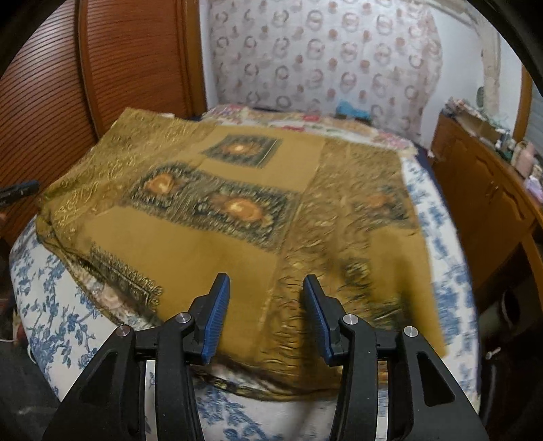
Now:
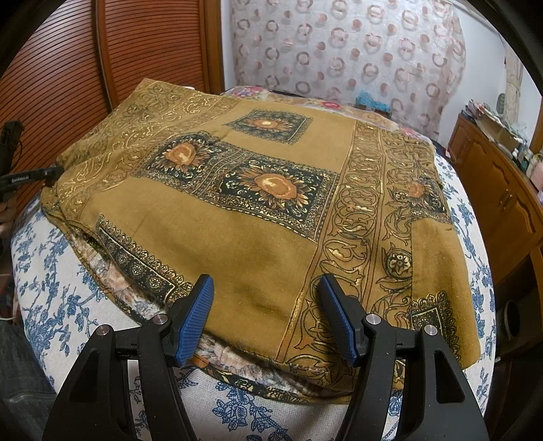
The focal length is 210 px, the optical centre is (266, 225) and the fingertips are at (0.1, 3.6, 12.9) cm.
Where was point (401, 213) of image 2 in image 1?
[360, 224]
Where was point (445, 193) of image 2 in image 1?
[413, 199]
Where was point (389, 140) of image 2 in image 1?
[357, 153]
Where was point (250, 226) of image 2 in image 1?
[219, 244]
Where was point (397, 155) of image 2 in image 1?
[363, 168]
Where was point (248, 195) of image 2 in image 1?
[217, 216]
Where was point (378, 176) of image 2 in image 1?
[340, 191]
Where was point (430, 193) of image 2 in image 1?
[392, 202]
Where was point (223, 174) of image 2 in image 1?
[196, 199]
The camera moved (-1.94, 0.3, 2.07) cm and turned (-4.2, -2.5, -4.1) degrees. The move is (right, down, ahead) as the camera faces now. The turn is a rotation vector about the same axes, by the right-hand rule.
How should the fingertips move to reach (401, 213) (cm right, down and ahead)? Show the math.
Match in image 1: (360, 224)
Lens distortion: too large to triangulate
Depth by eye ~ 14.3 cm
Right of the camera ~ 10.9 cm
Down from the camera ~ -0.9 cm
Offset = (right, down, depth) - fingertips = (10.9, -0.9, 14.3) - (0.1, 3.6, 12.9) = (10.8, -4.5, 1.4) cm
Would closing now pinch that exact spot? no
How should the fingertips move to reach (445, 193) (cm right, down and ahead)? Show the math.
Match in image 1: (413, 199)
Lens distortion: too large to triangulate
Depth by eye ~ 17.3 cm
Right of the camera ~ 20.5 cm
Down from the camera ~ -3.6 cm
Offset = (right, down, depth) - fingertips = (20.5, -3.6, 17.3) - (0.1, 3.6, 12.9) = (20.4, -7.2, 4.4) cm
Would closing now pinch that exact spot? no
